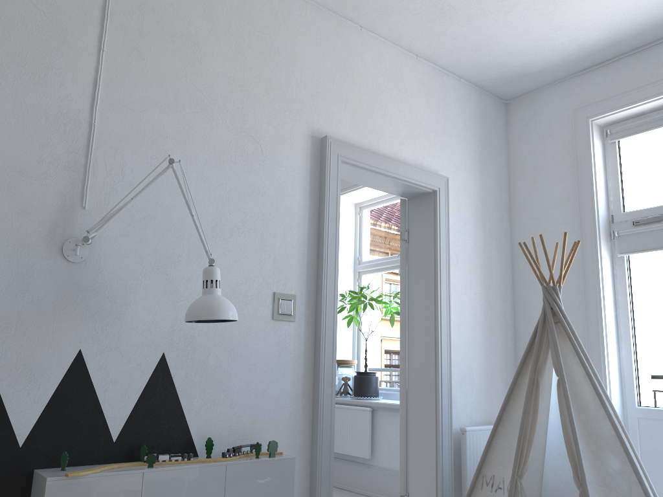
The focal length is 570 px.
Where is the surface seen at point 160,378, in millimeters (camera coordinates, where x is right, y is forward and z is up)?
(-678, 2282, -500)

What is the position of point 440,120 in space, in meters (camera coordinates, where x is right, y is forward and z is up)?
(0.69, 3.64, 0.85)

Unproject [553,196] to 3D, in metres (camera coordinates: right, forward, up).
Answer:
(1.45, 3.74, 0.37)

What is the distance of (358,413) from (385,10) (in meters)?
3.13

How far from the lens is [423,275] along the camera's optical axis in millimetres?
3431

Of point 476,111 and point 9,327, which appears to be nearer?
point 9,327

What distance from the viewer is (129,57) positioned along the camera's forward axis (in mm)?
2385

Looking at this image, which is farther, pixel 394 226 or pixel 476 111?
pixel 394 226

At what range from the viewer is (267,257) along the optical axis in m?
2.68

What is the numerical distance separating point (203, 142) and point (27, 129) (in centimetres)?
71

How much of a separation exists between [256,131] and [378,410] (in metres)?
2.82

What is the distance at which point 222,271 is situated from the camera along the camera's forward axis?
2520 millimetres

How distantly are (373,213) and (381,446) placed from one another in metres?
2.21

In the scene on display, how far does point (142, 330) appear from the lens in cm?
226

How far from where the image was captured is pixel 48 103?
7.08 ft

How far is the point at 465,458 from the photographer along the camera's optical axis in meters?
3.21

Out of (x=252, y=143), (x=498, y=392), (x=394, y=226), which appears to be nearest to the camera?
(x=252, y=143)

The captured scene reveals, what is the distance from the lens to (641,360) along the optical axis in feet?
10.8

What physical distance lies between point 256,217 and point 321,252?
38cm

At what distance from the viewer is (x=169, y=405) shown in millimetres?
2290

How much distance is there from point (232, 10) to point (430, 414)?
7.76 feet

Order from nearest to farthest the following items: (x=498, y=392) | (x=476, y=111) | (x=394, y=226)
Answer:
(x=498, y=392) < (x=476, y=111) < (x=394, y=226)

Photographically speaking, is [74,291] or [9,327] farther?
[74,291]
